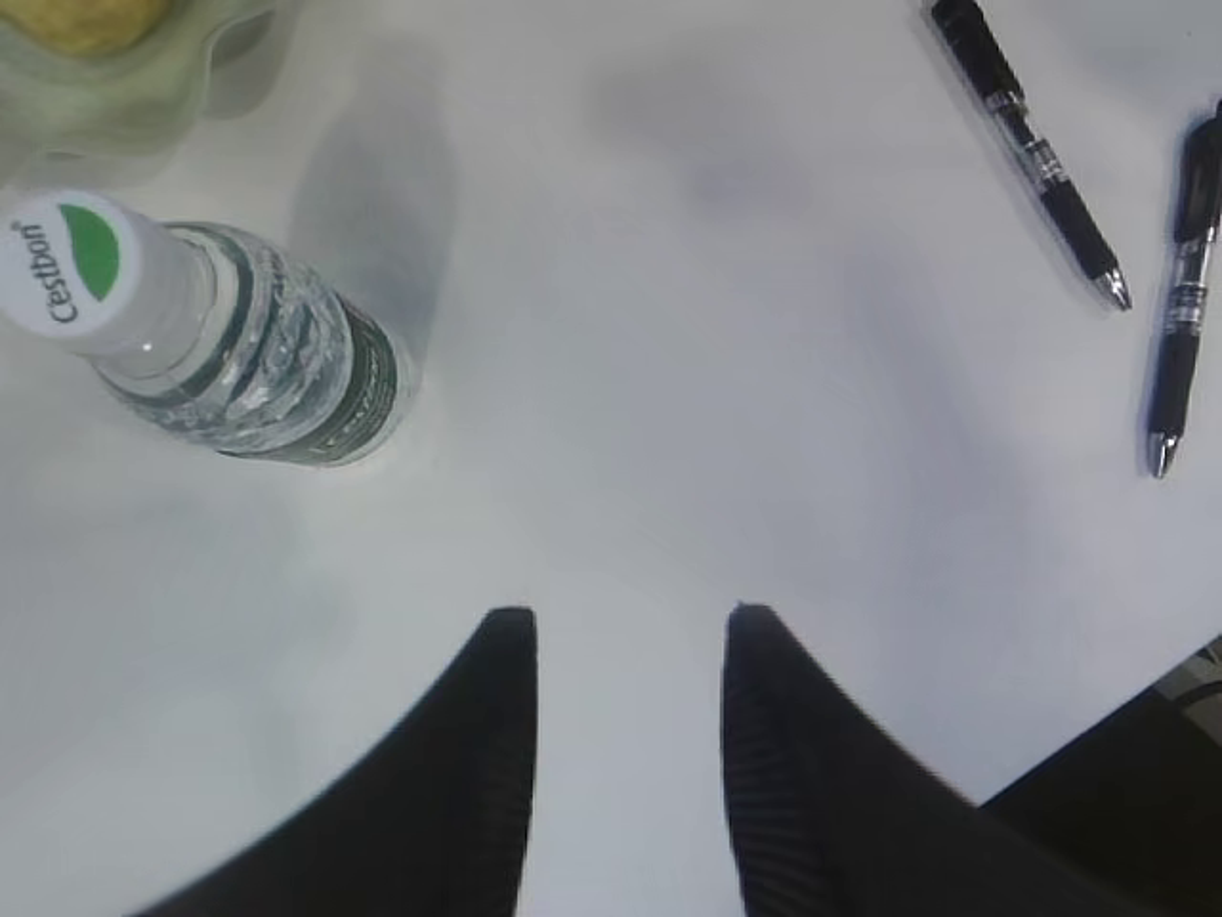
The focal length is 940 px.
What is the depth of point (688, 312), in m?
0.369
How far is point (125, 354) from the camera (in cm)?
21.3
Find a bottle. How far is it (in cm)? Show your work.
Pixel: (249, 354)
Edge pixels: (143, 416), (251, 235)
Span in pixels = sqrt((251 - 143)**2 + (416 - 235)**2) = 211 px
Actual span ~ 5.5 cm
Depth = focal length * actual span / span in pixels = 940 * 5.5 / 211 = 24.5 cm
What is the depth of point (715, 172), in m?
0.374
